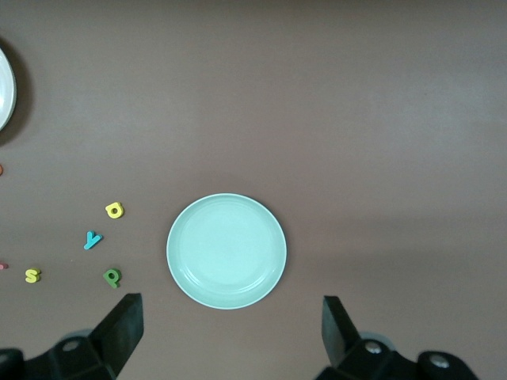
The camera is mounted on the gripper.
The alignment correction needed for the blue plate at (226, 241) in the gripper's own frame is 4 cm left and 7 cm down.
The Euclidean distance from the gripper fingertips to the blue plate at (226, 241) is 37 cm.
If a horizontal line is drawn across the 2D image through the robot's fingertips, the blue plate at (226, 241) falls above it.
